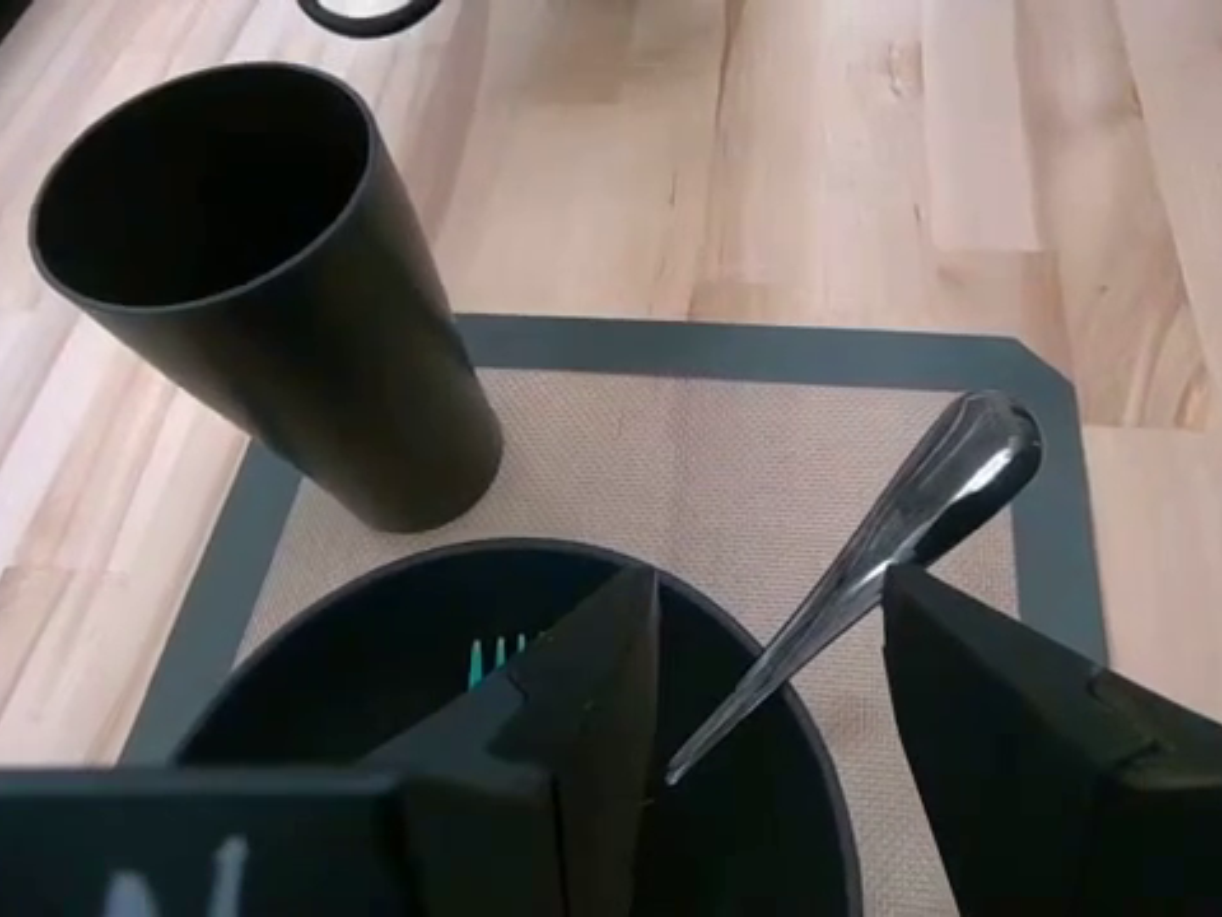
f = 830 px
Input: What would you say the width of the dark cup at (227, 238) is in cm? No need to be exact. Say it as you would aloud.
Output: Seven centimetres.
